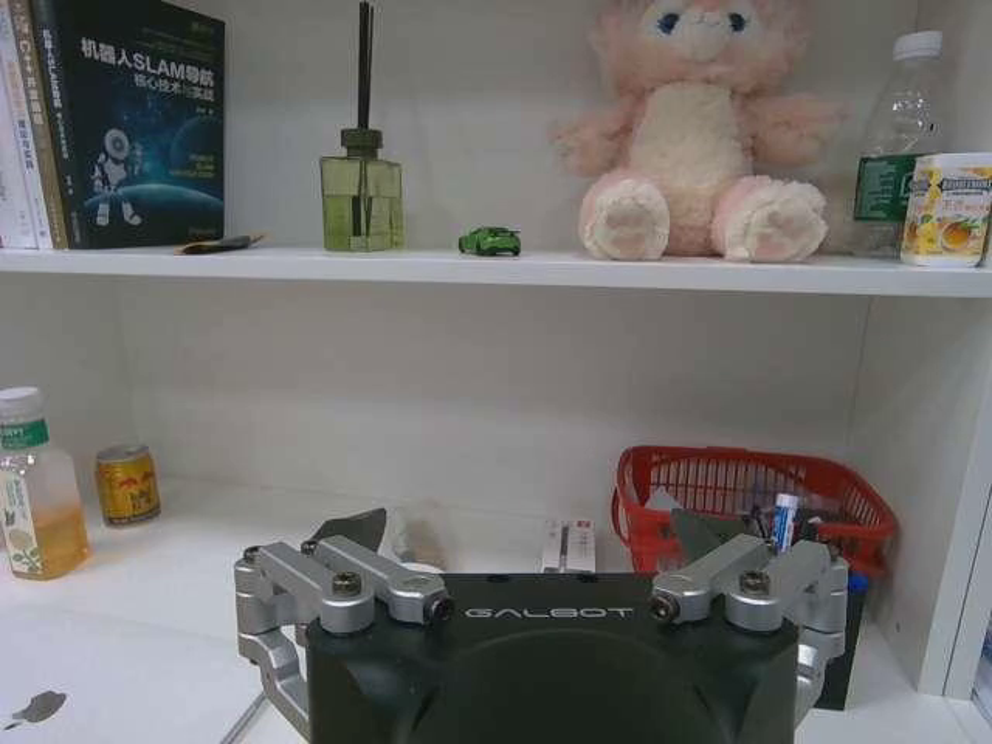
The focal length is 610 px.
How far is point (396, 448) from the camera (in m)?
0.82
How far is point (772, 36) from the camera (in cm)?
52.8
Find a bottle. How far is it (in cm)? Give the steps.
Location: (39, 492)
Edge pixels: (21, 387), (52, 577)
Span in the image = sqrt((52 - 21)^2 + (577 - 387)^2) = 193 px
Real span ≈ 20.7 cm
Distance from the camera = focal length * real span / span in the image = 610 * 20.7 / 193 = 65.4 cm
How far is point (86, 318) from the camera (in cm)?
80.7
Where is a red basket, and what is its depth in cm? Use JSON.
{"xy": [715, 481], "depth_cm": 72.1}
